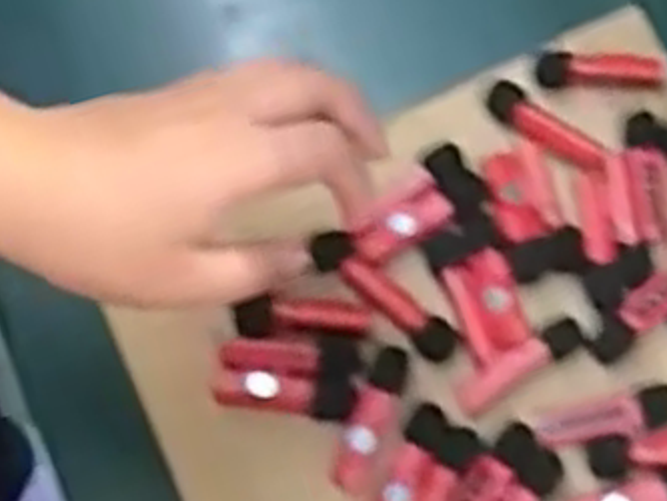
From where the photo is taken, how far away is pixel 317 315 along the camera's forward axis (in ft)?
2.04

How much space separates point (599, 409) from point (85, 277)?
0.25 metres

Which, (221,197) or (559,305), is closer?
(221,197)

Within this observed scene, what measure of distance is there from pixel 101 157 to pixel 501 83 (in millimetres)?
244

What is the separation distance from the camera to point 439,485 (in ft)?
1.95

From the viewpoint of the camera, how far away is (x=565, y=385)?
608 millimetres

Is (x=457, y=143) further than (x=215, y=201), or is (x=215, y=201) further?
(x=457, y=143)

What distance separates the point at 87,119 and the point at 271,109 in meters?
0.06

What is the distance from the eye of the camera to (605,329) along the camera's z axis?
606mm

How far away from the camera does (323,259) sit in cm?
63.2

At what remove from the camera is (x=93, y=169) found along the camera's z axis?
461 mm

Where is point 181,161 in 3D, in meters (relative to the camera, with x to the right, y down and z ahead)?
(-0.051, -0.031, 0.467)

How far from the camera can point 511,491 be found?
58.8cm

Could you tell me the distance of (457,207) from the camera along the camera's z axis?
62.8 cm

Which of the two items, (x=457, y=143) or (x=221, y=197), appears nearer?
(x=221, y=197)

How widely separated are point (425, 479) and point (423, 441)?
0.02 meters

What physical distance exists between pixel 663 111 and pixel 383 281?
15.8 cm

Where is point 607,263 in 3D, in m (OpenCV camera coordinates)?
(0.127, 0.007, 0.607)

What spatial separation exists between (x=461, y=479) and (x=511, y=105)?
0.18 m

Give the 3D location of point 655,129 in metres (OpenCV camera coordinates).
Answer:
(0.155, -0.058, 0.626)

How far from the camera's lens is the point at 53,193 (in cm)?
45.7
